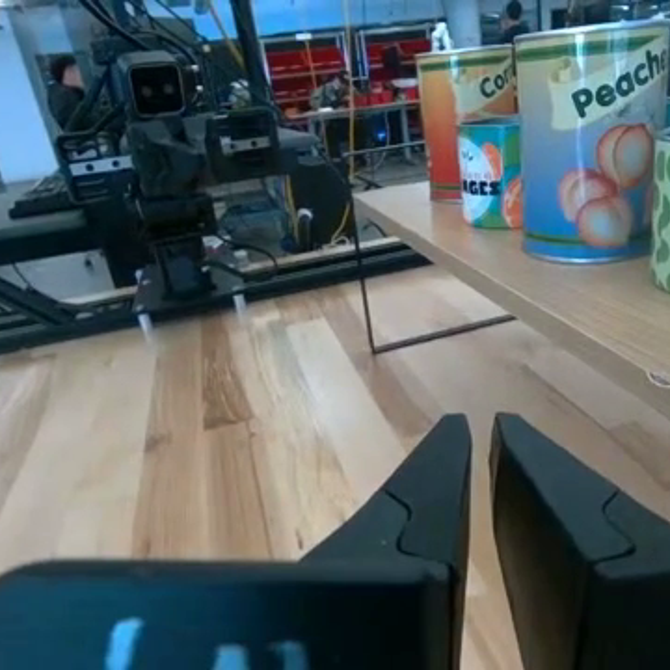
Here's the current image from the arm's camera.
Along the tool axis, the green can located at (486, 138) sits beyond the tool tip by 25.3 cm.
The lateral shift required before the jaws line up with the green can located at (486, 138) is 2.4 cm to the right.
In the camera picture, the vertical way to aim at the green can located at (486, 138) is up.
